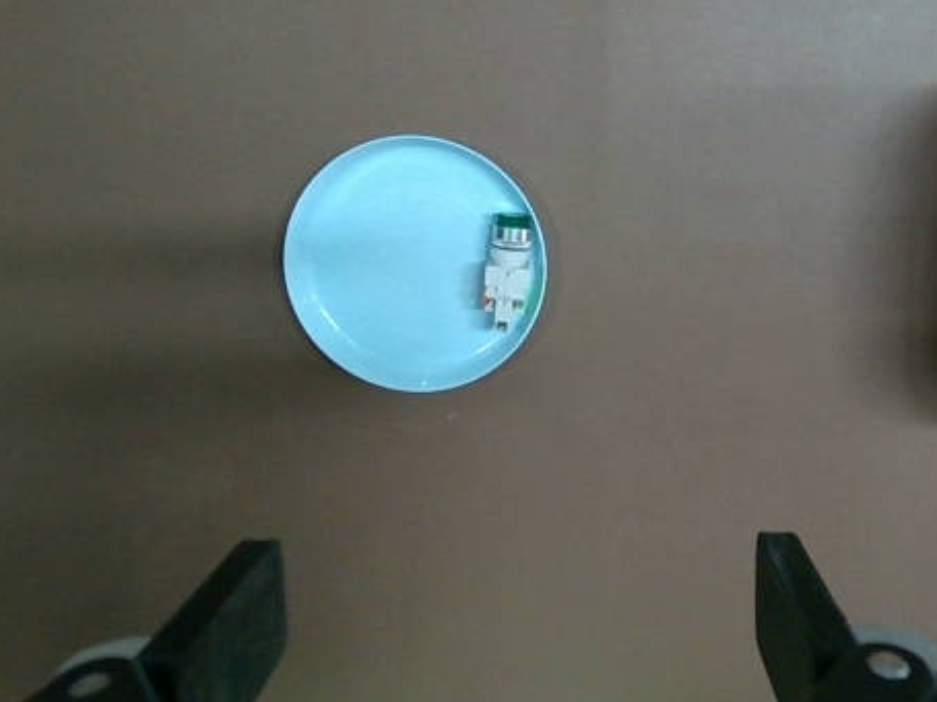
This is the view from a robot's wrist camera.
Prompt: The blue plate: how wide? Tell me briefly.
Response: The real-world width of the blue plate is close to 7.3 in.

